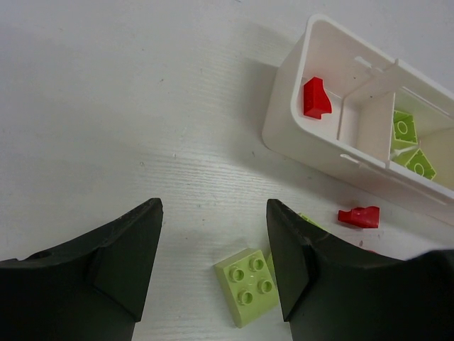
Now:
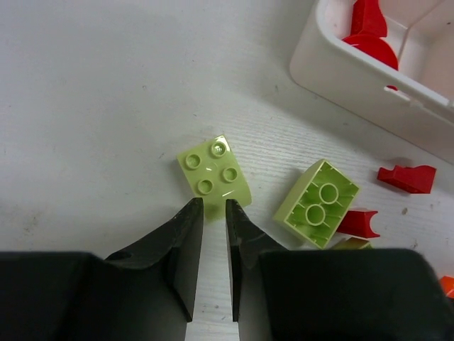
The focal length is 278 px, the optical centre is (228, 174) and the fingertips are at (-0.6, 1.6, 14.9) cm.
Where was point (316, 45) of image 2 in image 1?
[287, 125]
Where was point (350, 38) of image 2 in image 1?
[306, 114]
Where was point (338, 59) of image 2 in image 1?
[306, 138]
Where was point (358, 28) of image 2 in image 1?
[310, 105]
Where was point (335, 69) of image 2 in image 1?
[303, 143]
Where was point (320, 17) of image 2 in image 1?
[292, 108]
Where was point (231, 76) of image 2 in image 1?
[215, 147]
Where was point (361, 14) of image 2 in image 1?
[311, 95]
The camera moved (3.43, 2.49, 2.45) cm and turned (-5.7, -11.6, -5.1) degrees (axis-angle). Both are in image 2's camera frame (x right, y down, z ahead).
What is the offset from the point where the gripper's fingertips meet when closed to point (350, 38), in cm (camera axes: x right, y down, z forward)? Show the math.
Same point in image 1: (306, 114)
Lens distortion: small
Without the rotation = (306, 114) rotated by (5.7, 11.6, 5.1) degrees = (382, 88)
Parallax in y = 88 - 38 = 50 px
Pixels from centre = 88 - 174 = -86 px
Depth = (focal length * move down - pixels from centre * move ahead) / parallax = (278 * 2.49 - (-86) * 2.45) / 50 = (692.22 - (-210.7)) / 50 = 902.92 / 50 = 18.1 cm
Right of the camera ≈ 8.0 cm
Down from the camera ≈ -9.0 cm
From the fingertips = (right, down, depth) - fingertips = (8.0, -9.0, 18.1) - (-0.6, 1.6, 14.9) = (8.6, -10.6, 3.2) cm
If I closed now, would that point be between the fingertips? no
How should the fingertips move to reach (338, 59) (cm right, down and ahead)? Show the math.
Same point in image 1: (306, 138)
Lens distortion: small
Without the rotation = (306, 138) rotated by (5.7, 11.6, 5.1) degrees = (378, 116)
Parallax in y = 116 - 59 = 57 px
Pixels from centre = 116 - 174 = -58 px
Depth = (focal length * move down - pixels from centre * move ahead) / parallax = (278 * 2.49 - (-58) * 2.45) / 57 = (692.22 - (-142.1)) / 57 = 834.32 / 57 = 14.6 cm
Right of the camera = (x - centre x) * depth / focal length = (338 - 228) * 14.6 / 278 = 5.8 cm
Down from the camera = (y - centre y) * depth / focal length = (59 - 174) * 14.6 / 278 = -6.0 cm
From the fingertips = (right, down, depth) - fingertips = (5.8, -6.0, 14.6) - (-0.6, 1.6, 14.9) = (6.4, -7.6, -0.3) cm
If I closed now, would that point be between the fingertips? no
